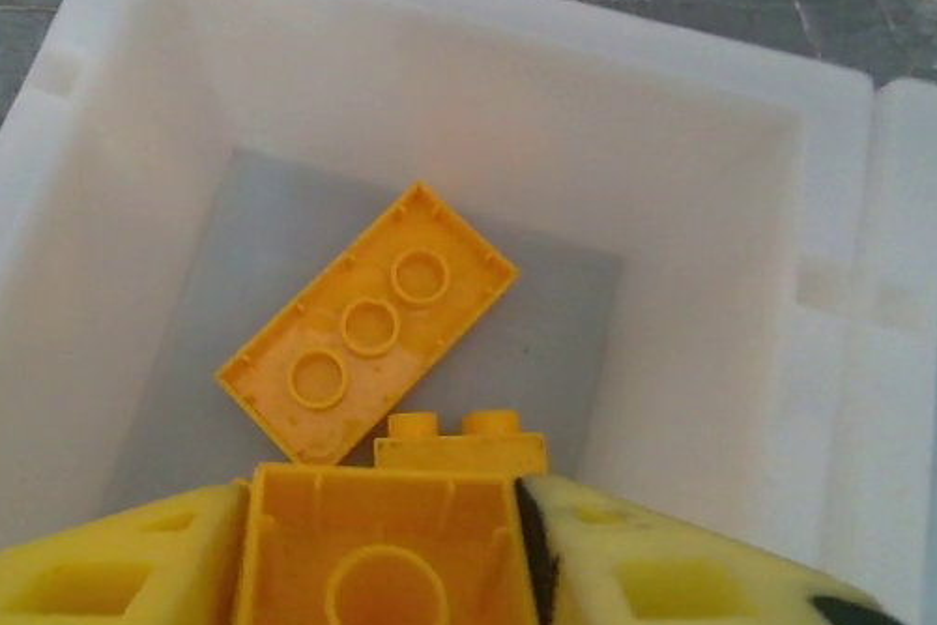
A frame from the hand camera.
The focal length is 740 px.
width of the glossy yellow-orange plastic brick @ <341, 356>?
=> 3.1 cm.
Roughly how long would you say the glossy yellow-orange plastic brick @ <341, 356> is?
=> 6.2 cm.
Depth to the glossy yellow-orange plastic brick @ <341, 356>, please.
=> 15.8 cm.
